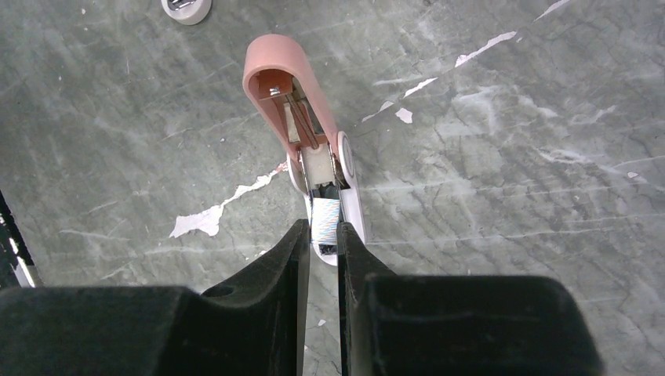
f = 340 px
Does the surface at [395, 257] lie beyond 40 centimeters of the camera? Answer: No
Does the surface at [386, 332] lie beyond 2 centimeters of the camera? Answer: Yes
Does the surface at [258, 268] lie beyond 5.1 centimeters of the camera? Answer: Yes
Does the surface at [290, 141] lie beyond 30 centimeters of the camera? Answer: No
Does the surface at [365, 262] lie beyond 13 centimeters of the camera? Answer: No
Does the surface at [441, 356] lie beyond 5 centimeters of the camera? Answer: No
